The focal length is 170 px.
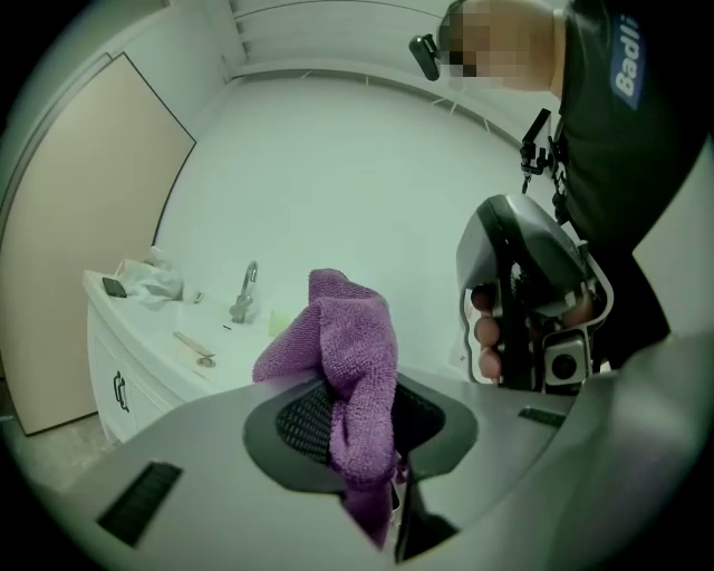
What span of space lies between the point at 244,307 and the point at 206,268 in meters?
0.341

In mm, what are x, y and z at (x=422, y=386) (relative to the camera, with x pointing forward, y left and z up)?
(68, -30, -47)

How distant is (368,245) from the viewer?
2.422ft

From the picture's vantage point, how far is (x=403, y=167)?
31.77 inches

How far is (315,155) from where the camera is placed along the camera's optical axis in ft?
2.562

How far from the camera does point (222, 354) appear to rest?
47.5 centimetres

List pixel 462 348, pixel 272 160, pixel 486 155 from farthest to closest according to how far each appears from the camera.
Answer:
pixel 486 155 > pixel 272 160 > pixel 462 348

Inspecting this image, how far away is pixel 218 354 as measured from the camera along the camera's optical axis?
46.9 cm

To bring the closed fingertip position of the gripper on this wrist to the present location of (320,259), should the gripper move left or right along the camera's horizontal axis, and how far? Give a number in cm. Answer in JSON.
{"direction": "left", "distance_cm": 16.9}

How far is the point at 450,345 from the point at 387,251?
53.1 cm

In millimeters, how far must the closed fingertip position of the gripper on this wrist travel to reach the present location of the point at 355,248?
660

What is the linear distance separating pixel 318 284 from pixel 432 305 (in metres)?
0.729

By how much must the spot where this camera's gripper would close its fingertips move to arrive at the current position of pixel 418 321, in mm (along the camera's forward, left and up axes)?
(604, -264, -111)

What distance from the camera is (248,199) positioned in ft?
2.399

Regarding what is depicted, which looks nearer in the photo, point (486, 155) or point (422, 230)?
point (422, 230)

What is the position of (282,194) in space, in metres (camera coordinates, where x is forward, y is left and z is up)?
(0.744, 0.374, 0.452)

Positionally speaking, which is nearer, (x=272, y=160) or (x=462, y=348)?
(x=462, y=348)

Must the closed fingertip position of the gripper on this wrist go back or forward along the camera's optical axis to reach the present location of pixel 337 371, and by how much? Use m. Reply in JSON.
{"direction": "back", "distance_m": 0.045}

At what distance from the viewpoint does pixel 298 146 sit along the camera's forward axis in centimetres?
78.2

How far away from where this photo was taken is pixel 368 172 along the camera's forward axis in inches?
31.00

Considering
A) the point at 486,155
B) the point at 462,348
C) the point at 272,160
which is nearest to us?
the point at 462,348

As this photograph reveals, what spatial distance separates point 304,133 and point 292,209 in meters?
0.568

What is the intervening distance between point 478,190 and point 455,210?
0.919 ft

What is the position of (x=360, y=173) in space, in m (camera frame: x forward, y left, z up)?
(0.784, -0.017, 0.582)

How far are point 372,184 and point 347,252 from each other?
39.0cm

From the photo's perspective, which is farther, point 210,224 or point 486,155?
point 486,155

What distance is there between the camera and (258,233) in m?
0.715
